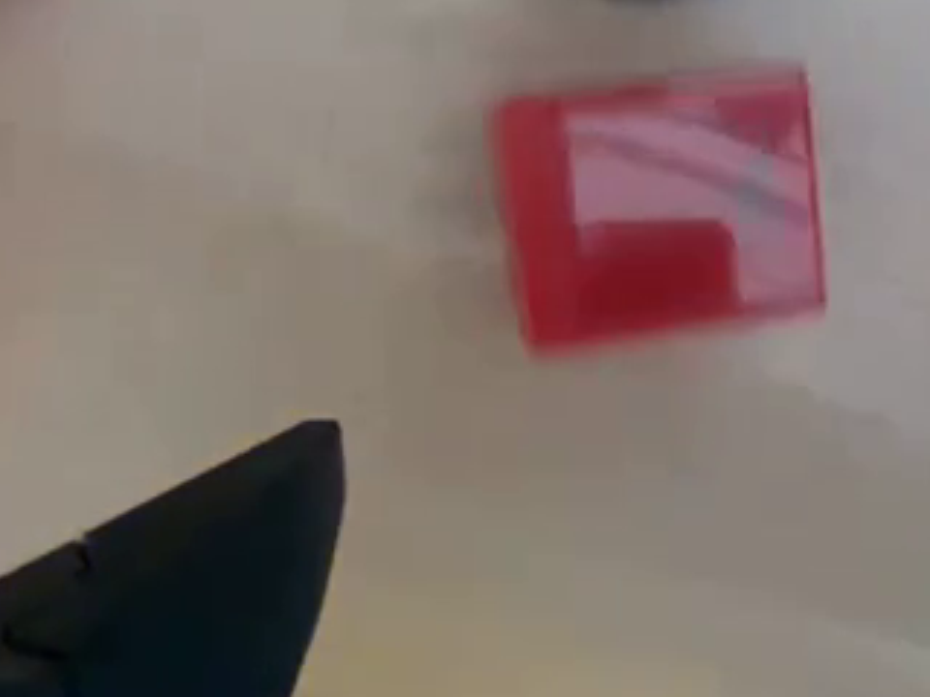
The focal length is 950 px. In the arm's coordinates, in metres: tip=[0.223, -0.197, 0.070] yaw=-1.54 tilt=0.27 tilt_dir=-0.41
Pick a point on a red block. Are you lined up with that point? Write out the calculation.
Red block: pixel (661, 204)
Spot straight below the gripper: (571, 343)
Gap right in the image ≈ 0.013 m
Gap up in the image ≈ 0.029 m
Image right, in the arm's axes = (cos(yaw), sin(yaw)) = (cos(-1.54), sin(-1.54)) = (0.031, -1.000)
Image up, in the arm's axes = (-sin(yaw), cos(yaw)) = (1.000, 0.031)
Move = gap right * image right + gap up * image up = 0.013 * (0.031, -1.000) + 0.029 * (1.000, 0.031) = (0.029, -0.012) m
Target = tip + move = (0.223, -0.197) + (0.029, -0.012) = (0.252, -0.209) m
Length of the move = sqrt(0.029^2 + (-0.012)^2) = 0.031 m
Lined up (within 0.02 m)? 0.031 >= 0.02, so no
